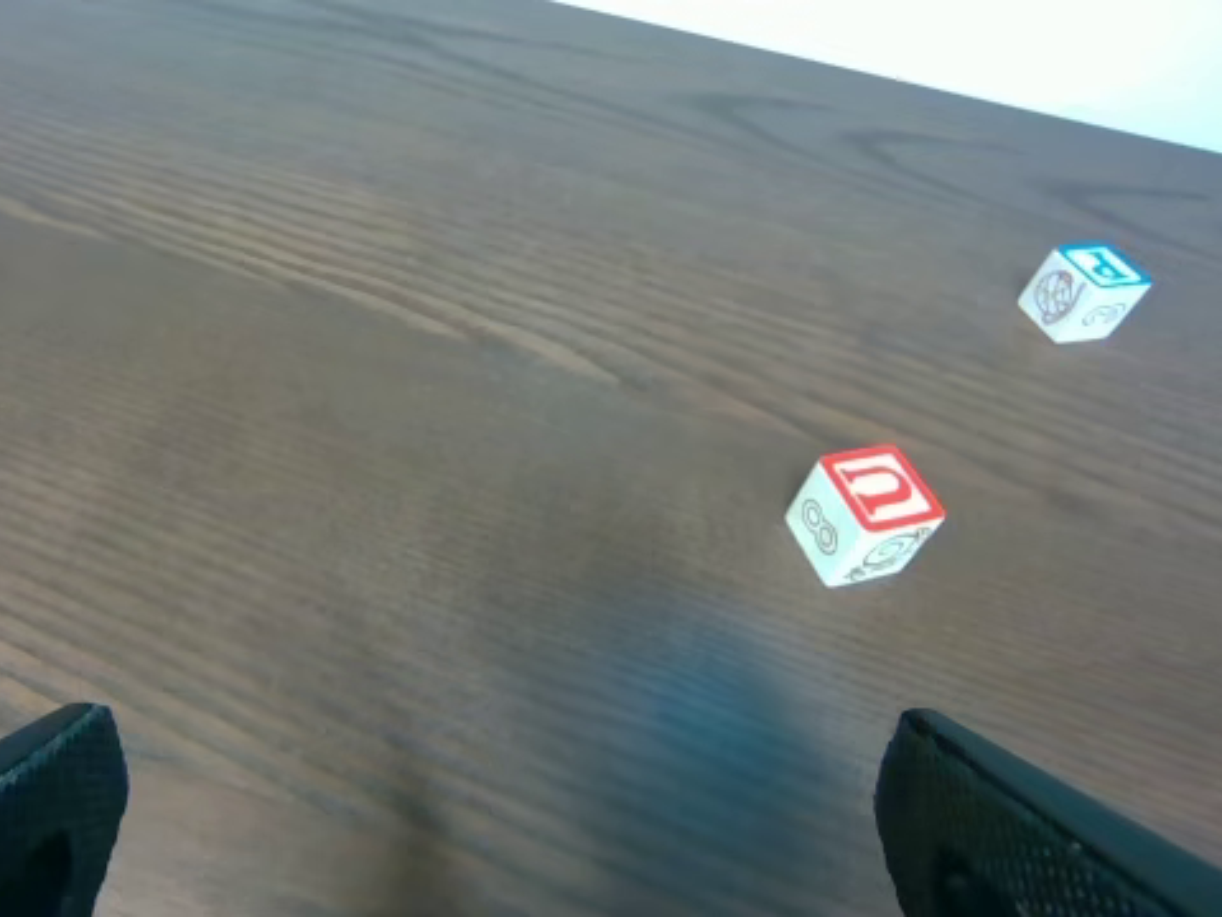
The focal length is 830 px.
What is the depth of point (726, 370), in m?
0.327
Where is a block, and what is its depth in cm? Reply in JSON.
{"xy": [864, 510], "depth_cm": 24.9}
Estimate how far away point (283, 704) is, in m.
0.222
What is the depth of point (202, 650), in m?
0.229
